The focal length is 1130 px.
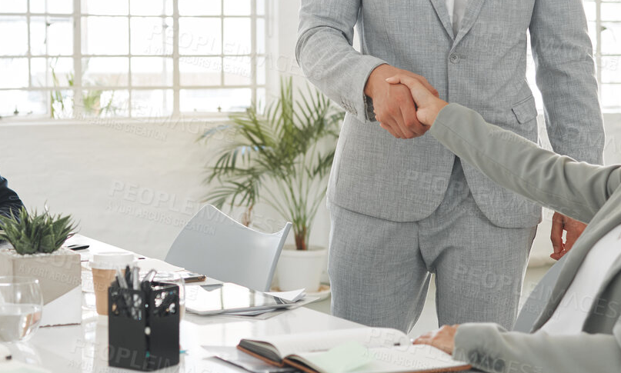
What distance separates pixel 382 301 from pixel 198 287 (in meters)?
0.42

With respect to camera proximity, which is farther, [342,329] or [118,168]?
[118,168]

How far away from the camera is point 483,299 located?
2.49 m

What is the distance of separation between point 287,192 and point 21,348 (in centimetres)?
461

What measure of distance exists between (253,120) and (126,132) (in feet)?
2.33

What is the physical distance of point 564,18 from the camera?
2589 mm

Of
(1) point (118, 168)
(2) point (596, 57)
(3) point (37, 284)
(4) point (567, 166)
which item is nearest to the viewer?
(3) point (37, 284)

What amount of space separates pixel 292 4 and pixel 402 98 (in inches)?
168

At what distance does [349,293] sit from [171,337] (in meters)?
0.90

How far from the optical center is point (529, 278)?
7212 millimetres

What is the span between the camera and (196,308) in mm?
2127

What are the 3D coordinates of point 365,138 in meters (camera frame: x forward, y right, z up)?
(2.54, 0.12, 0.11)

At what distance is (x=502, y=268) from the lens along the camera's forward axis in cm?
251

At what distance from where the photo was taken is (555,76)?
261 centimetres

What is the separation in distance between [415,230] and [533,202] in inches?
10.4

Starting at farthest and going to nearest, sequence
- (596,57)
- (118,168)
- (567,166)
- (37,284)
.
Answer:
(596,57) > (118,168) > (567,166) > (37,284)

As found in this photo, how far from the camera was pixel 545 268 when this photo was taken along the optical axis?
7.58 metres

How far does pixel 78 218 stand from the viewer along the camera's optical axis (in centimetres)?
608

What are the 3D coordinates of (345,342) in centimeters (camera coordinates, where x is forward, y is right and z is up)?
(176, 5, -24)

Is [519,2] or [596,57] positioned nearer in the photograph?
[519,2]

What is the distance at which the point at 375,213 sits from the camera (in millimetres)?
2496

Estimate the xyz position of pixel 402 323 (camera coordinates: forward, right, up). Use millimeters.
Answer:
(2568, 201, -301)

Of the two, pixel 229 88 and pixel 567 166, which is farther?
pixel 229 88
